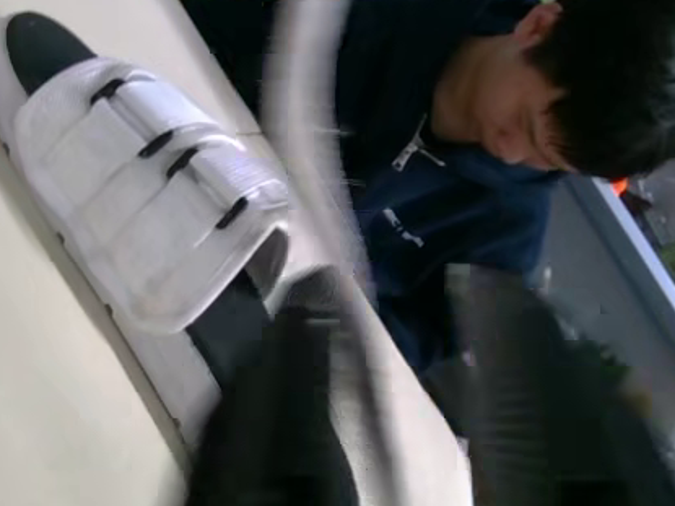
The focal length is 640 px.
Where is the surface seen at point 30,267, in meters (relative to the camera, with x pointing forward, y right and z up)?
(0.223, -0.107, -0.005)

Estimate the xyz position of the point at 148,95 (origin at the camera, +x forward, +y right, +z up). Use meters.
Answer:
(0.248, -0.074, 0.062)

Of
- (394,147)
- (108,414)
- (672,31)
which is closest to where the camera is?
(108,414)

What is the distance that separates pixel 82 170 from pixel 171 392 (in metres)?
0.088

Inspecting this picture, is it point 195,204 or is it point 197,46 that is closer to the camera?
point 195,204

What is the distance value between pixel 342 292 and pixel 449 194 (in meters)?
0.766

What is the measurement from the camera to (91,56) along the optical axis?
0.981 feet

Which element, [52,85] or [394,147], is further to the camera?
[394,147]

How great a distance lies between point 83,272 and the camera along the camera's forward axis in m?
0.237

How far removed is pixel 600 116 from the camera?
549 mm

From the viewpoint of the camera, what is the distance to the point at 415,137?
0.792m

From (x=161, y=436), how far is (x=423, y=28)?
681 mm

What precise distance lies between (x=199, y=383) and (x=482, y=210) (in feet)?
2.190

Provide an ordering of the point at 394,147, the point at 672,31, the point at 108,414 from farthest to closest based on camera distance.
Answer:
the point at 394,147 > the point at 672,31 > the point at 108,414

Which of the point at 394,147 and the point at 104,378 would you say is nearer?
the point at 104,378

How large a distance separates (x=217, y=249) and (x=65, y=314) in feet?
0.188

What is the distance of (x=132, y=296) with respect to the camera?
23.2 centimetres

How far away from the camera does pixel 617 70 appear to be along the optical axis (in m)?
0.535

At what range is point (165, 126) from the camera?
0.801ft

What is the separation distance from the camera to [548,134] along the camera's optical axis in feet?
1.969

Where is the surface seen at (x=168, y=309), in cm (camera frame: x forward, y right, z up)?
(23.2, -6.1, -2.0)

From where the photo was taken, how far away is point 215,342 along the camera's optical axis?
247 mm
